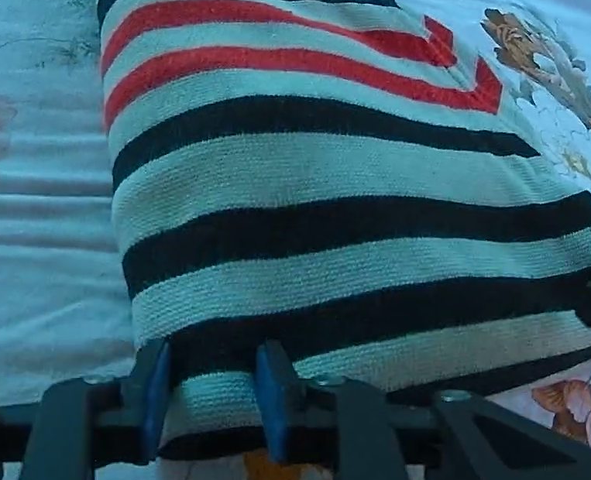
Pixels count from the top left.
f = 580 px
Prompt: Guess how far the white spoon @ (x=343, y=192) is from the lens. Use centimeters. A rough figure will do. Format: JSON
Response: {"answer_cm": null}

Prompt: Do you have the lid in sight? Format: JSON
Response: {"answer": false}

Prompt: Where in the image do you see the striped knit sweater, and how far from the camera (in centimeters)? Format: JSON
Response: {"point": [307, 177], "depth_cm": 20}

